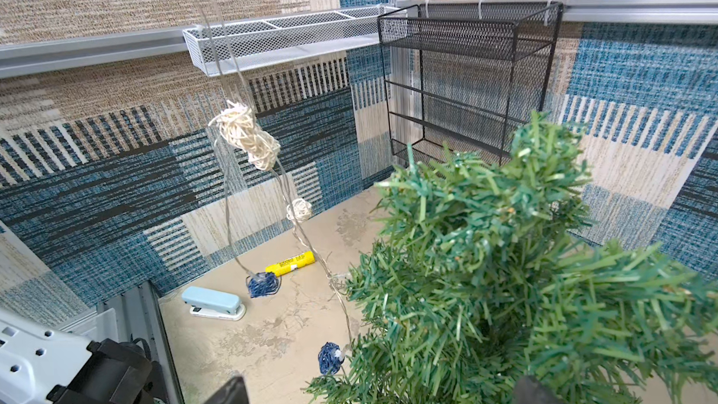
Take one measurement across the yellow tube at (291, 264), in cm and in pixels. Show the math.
True span ≈ 9.0 cm
Endpoints: (271, 272), (313, 256)
Apparent span = √((313 − 271)² + (272 − 256)²) = 45 px
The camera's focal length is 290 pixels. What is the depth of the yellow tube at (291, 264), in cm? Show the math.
Distance = focal length × true span / apparent span = 290 × 9.0 / 45 = 58.0 cm
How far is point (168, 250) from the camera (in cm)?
63.0
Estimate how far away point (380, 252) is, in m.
0.179
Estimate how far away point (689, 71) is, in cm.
42.2
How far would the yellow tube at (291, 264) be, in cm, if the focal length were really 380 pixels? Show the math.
Distance = focal length × true span / apparent span = 380 × 9.0 / 45 = 76.0 cm
